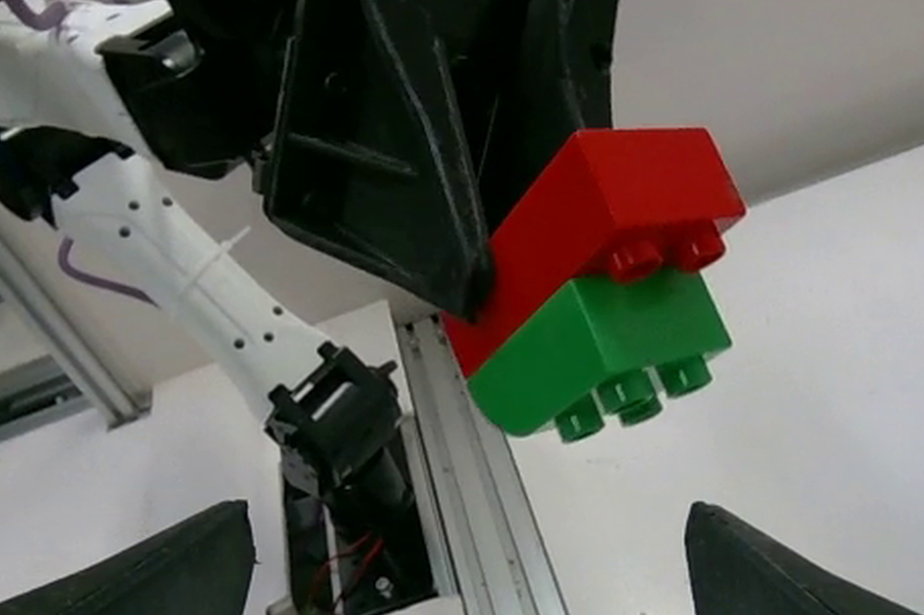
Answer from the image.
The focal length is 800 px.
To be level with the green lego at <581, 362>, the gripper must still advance 1.9 centimeters.
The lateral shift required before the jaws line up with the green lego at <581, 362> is 2.1 centimeters right.
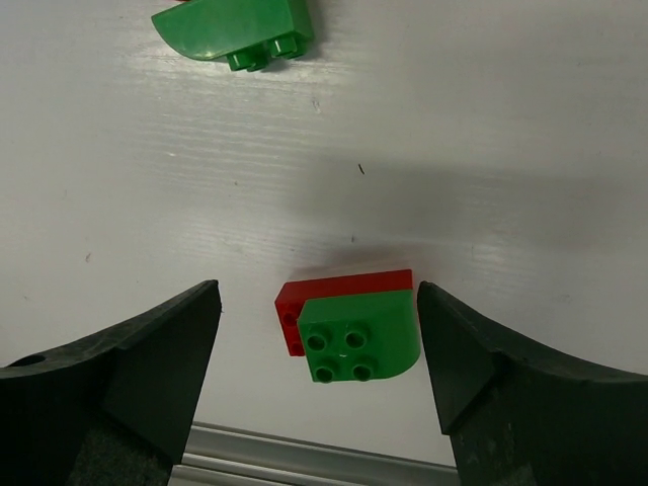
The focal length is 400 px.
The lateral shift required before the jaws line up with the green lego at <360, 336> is 1.7 centimeters right.
